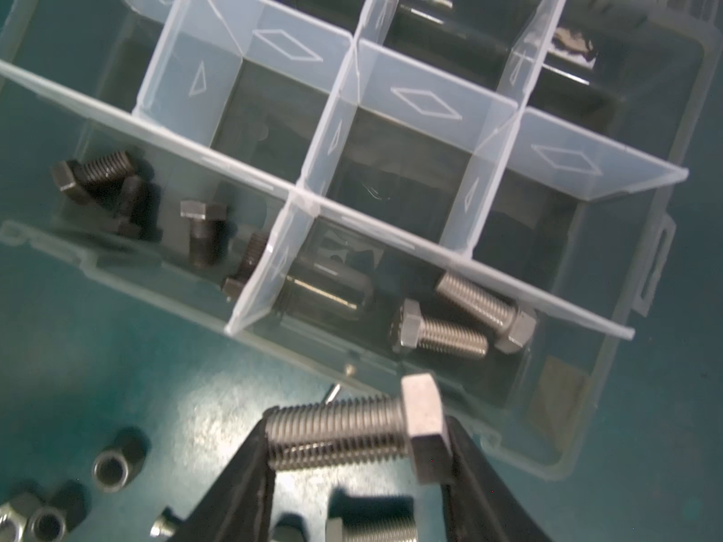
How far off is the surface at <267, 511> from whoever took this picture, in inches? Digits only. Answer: 3.2
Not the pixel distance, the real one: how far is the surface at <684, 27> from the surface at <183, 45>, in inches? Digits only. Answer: 8.7
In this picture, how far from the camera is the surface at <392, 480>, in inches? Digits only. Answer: 6.9
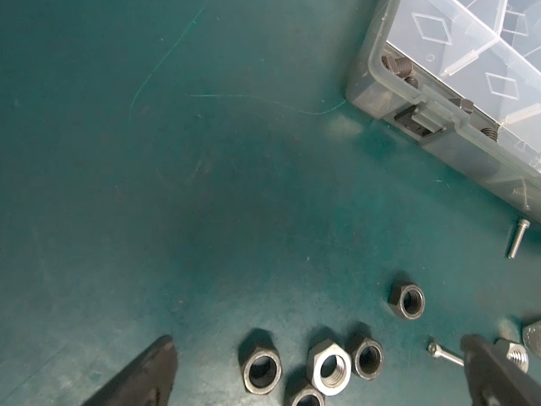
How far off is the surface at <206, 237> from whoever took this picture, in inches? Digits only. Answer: 6.8
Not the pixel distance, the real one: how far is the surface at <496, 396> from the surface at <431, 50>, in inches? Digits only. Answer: 8.3
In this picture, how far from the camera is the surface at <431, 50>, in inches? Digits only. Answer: 7.8
